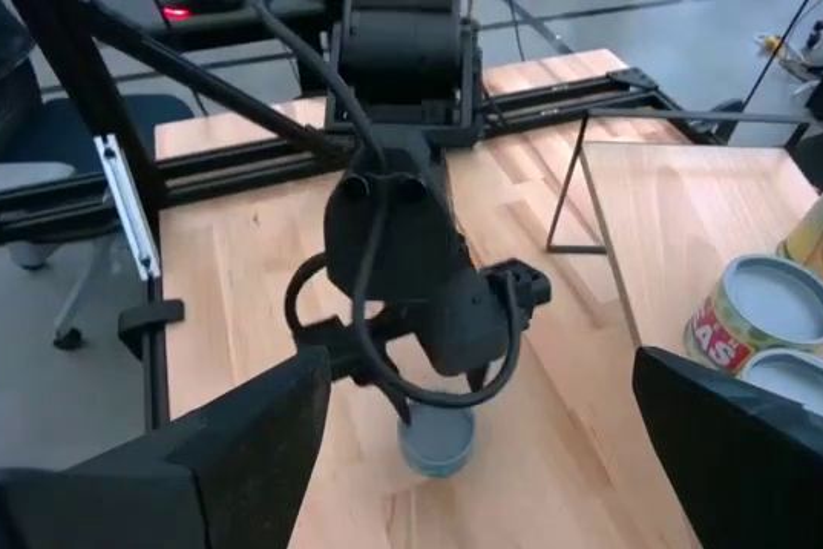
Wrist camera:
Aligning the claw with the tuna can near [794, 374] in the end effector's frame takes 171 millimetres to the right and 80 millimetres down.
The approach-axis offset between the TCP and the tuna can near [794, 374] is 125 millimetres.
